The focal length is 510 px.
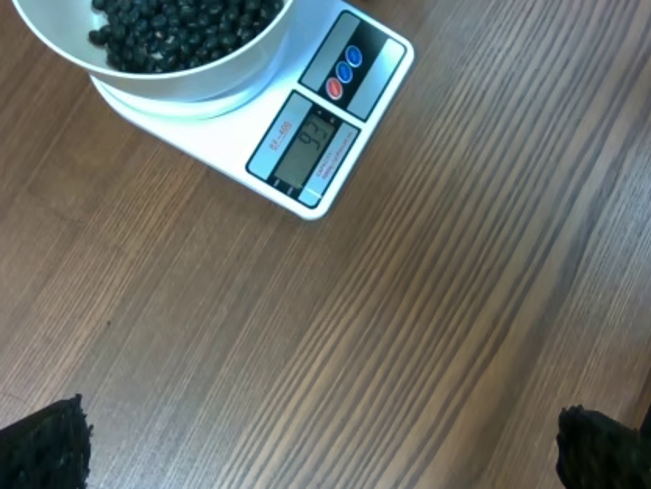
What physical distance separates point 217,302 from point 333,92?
0.165 m

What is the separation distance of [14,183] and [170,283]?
0.132 metres

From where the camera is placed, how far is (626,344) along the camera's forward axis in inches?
13.62

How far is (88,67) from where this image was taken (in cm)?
26.0

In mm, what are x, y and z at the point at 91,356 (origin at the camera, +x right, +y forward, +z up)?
(-155, 336, -75)

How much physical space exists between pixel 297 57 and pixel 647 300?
0.986 feet

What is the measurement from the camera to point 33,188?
14.02 inches

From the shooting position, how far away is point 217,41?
12.94 inches

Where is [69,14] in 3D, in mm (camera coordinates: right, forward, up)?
(-158, 315, 142)

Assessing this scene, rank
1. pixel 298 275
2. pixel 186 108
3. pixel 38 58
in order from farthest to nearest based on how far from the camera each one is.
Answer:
1. pixel 38 58
2. pixel 298 275
3. pixel 186 108

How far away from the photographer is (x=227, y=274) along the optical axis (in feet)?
1.142

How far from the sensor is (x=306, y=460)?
32.7cm

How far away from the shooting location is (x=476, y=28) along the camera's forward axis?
15.27 inches

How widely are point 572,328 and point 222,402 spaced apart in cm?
24.4

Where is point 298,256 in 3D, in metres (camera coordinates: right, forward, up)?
(-0.018, 0.352, -0.009)

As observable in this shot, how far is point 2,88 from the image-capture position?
1.211 ft

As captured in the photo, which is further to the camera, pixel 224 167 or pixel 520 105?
pixel 520 105

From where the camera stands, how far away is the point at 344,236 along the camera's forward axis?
1.165 ft

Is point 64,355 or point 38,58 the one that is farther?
point 38,58

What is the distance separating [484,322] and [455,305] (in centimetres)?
2.3

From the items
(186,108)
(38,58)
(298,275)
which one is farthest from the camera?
(38,58)

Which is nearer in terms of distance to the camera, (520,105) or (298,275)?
(298,275)

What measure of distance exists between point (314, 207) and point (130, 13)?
175 mm
